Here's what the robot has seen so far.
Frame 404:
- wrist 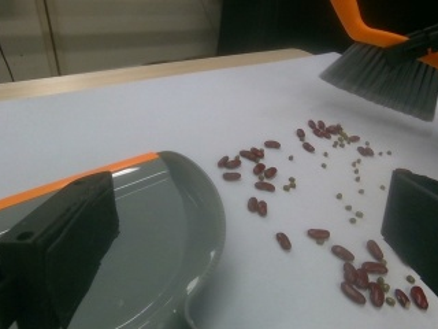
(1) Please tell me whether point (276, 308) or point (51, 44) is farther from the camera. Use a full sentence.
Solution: Comparing point (51, 44) and point (276, 308), the more distant object is point (51, 44).
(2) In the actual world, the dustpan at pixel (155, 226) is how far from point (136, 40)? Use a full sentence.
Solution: The dustpan at pixel (155, 226) and point (136, 40) sit about 1.462 meters from each other.
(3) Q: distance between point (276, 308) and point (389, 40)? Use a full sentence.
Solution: Point (276, 308) and point (389, 40) are 0.320 meters apart.
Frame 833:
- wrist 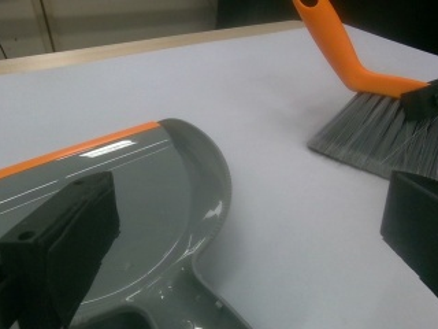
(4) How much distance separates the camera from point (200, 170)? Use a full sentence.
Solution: The range from the camera to point (200, 170) is 0.220 meters.
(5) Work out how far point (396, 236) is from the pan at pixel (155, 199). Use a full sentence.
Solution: distance from point (396, 236) to the pan at pixel (155, 199) is roughly 0.147 meters
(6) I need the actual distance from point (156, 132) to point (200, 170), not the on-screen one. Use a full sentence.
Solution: The Euclidean distance from point (156, 132) to point (200, 170) measures 0.056 meters.
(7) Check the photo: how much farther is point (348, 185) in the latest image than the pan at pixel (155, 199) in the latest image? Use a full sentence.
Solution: The extra depth of point (348, 185) in the latest image over the pan at pixel (155, 199) in the latest image is 0.031 meters.
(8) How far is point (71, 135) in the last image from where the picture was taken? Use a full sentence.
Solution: Along the camera's viewing axis, point (71, 135) in the last image is 0.243 meters out.
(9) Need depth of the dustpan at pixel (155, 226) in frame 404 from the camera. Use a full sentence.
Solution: The distance from the camera to the dustpan at pixel (155, 226) in frame 404 is 0.207 meters.
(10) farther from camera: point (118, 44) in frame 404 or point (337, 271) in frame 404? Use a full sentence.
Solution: Of point (118, 44) in frame 404 and point (337, 271) in frame 404, the one with the larger depth is point (118, 44) in frame 404.
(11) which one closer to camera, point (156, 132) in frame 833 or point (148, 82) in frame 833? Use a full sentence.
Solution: Checking point (156, 132) in frame 833 against point (148, 82) in frame 833, the one with less depth is point (156, 132) in frame 833.
